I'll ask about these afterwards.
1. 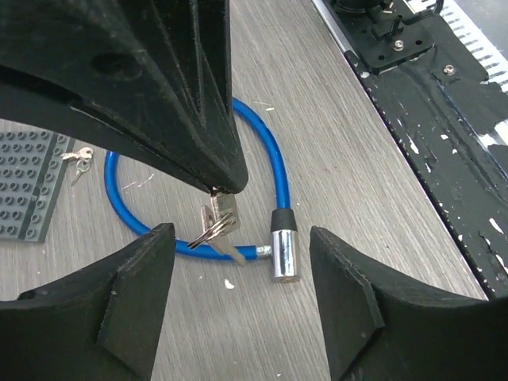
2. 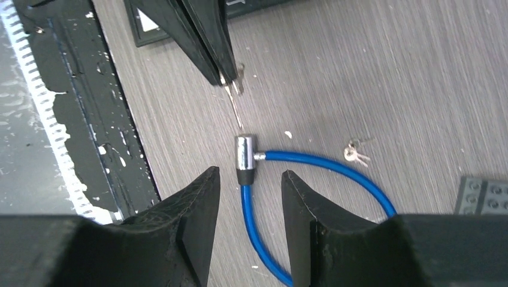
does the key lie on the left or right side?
right
